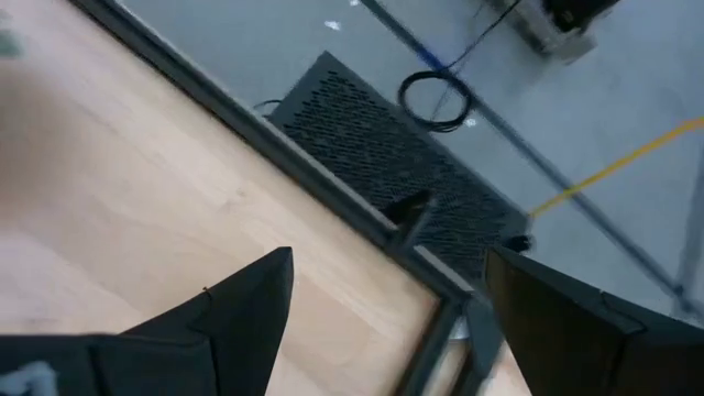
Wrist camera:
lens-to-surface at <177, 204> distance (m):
0.3
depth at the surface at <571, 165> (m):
1.7
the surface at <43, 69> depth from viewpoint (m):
0.3
